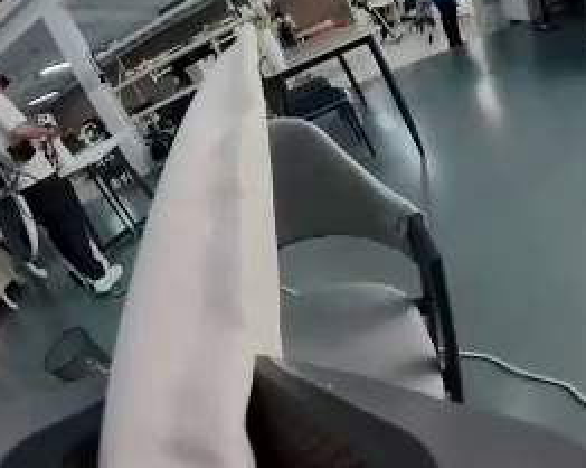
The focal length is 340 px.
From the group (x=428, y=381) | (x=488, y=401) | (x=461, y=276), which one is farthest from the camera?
(x=461, y=276)

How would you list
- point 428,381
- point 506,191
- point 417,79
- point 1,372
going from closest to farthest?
point 428,381, point 506,191, point 1,372, point 417,79

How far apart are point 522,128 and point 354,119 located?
1067mm

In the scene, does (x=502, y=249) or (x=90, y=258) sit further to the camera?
(x=90, y=258)

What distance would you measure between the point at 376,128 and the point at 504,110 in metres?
0.88

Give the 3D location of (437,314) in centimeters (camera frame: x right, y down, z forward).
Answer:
(20.3, 11.4, 46.9)

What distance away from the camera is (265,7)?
59.53 inches

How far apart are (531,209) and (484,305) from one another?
512 millimetres

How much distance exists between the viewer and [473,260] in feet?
3.85

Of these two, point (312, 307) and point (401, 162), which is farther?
point (401, 162)

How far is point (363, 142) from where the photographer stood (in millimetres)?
2291

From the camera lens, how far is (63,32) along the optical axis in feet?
9.38

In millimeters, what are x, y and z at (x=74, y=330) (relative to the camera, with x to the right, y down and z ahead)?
(-895, 430, 1232)

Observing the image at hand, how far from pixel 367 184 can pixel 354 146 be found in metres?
1.82

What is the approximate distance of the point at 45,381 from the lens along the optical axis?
1.45 m

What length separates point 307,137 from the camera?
2.115 ft

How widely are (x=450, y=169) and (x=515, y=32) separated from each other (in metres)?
2.80

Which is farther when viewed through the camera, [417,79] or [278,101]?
[417,79]

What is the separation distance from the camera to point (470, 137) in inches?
72.19

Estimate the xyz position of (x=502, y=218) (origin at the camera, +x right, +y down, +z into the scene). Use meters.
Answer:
(0.828, -0.045, 1.270)

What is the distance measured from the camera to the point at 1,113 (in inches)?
53.35

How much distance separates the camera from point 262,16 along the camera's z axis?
150.9 centimetres

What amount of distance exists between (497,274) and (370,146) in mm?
1296
